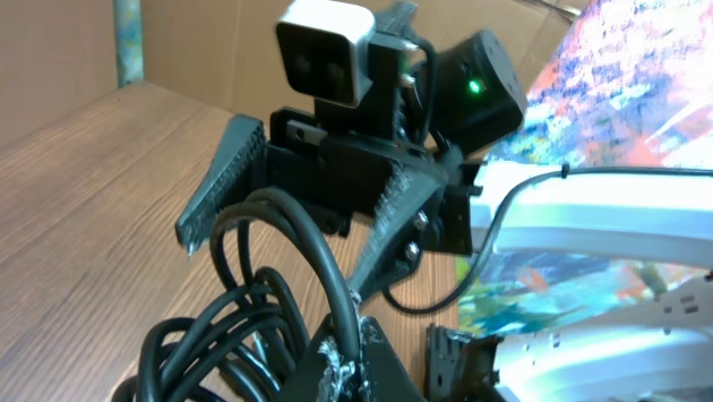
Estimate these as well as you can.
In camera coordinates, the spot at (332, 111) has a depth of 0.212 metres.
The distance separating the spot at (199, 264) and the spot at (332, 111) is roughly 0.424 metres.
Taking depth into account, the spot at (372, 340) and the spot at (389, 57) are 0.132 metres apart.
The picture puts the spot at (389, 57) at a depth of 0.168 metres.
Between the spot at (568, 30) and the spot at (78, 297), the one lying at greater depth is the spot at (568, 30).
